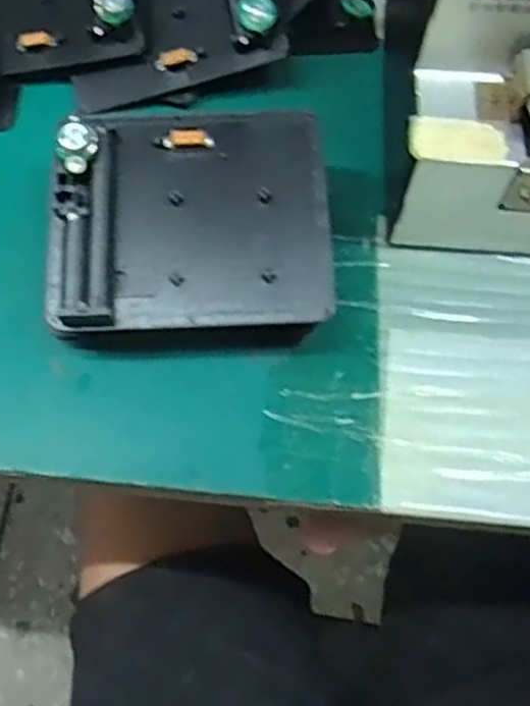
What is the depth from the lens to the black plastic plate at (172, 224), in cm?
35.1
